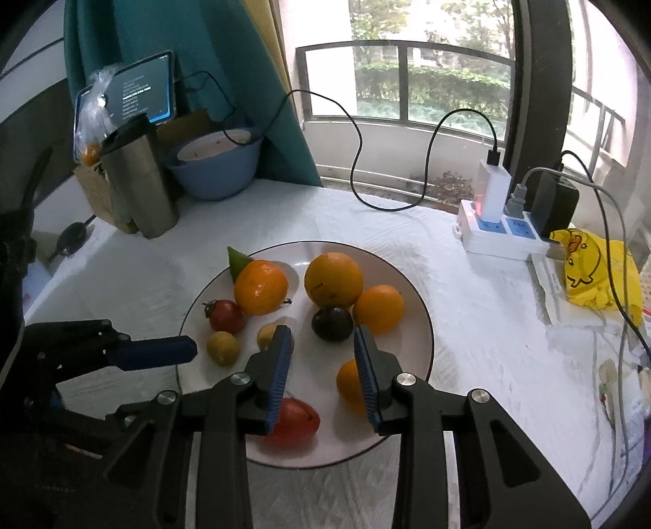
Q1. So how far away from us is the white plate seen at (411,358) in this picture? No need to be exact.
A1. The white plate seen at (411,358) sits about 145 millimeters away.

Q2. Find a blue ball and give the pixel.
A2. I don't see any blue ball in this image.

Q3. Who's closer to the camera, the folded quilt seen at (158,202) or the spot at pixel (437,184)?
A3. I don't see the folded quilt anywhere in the frame.

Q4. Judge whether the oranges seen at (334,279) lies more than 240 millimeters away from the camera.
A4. Nope.

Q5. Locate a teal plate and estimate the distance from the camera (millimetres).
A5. No teal plate in view, so I can't say.

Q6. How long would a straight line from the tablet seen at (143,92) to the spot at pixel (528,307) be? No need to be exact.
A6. ~662 millimeters

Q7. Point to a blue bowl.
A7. (216,163)

